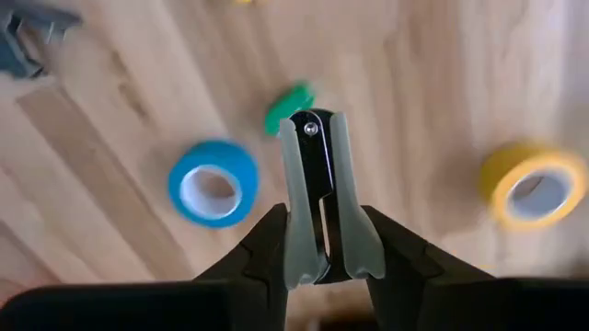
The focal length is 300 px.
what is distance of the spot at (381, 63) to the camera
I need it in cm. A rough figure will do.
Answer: 19 centimeters from the camera.
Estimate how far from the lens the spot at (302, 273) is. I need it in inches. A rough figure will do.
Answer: The depth is 3 inches.
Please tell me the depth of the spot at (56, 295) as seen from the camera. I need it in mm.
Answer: The camera is 35 millimeters from the spot at (56, 295).
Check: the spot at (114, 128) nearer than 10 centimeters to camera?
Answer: Nope
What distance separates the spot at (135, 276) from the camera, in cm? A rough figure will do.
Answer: Approximately 28 centimeters.
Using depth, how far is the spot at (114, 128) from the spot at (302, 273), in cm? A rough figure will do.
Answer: Looks like 20 centimeters.
